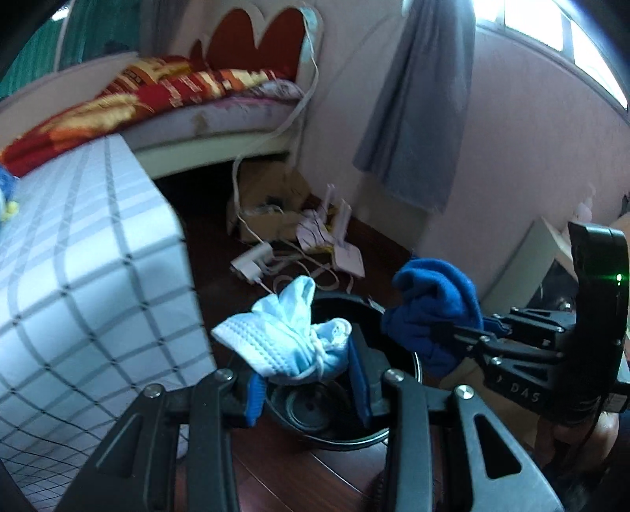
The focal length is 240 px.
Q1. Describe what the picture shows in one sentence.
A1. A gripper holds a crumpled light blue face mask over a round black bin in a bedroom, while a second gripper on the right holds a dark blue cloth and a bed with a red patterned cover stands in the background.

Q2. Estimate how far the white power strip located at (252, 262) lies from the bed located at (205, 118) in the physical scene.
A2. 468 millimetres.

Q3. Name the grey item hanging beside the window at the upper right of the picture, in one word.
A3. Curtain

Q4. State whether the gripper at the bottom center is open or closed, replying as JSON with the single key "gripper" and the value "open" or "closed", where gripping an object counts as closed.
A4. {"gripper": "closed"}

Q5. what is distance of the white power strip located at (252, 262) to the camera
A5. 679 millimetres.

